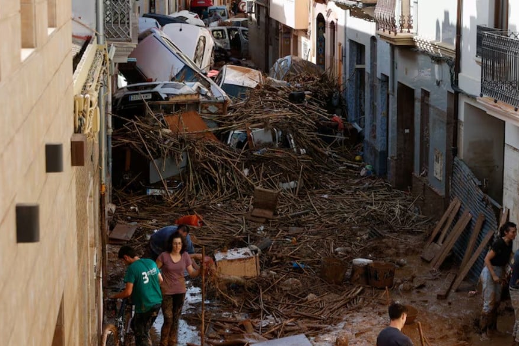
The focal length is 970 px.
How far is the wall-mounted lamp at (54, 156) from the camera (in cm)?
596.1
